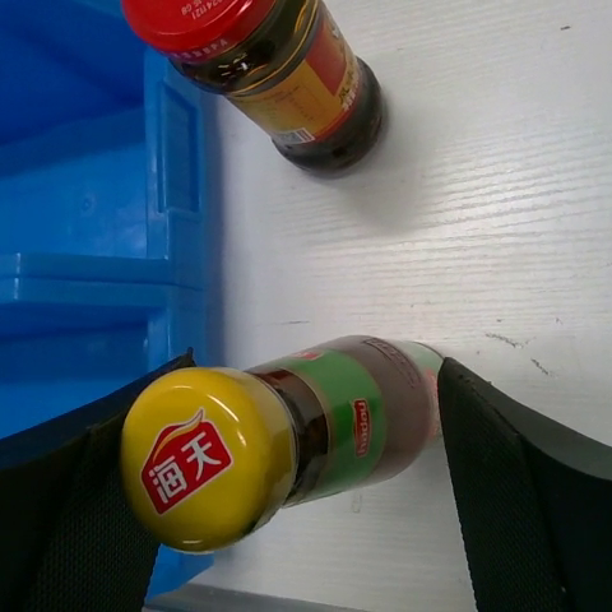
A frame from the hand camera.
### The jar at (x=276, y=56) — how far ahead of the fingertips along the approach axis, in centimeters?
about 11cm

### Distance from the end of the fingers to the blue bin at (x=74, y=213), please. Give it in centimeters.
about 29cm

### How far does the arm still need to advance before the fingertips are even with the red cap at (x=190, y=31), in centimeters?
about 9cm

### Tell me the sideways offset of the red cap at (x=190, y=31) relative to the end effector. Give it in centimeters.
left 4cm

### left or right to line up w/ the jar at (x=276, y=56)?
left

